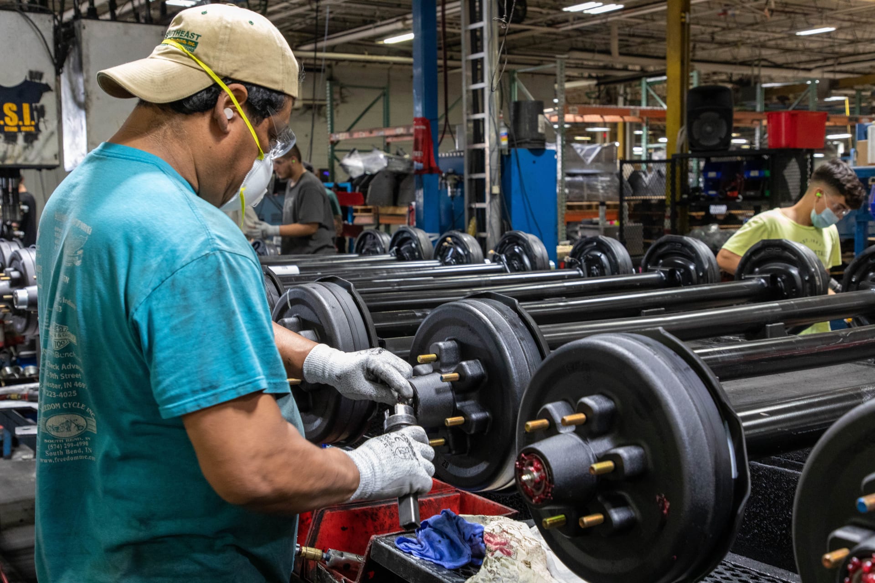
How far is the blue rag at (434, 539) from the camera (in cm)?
218.9
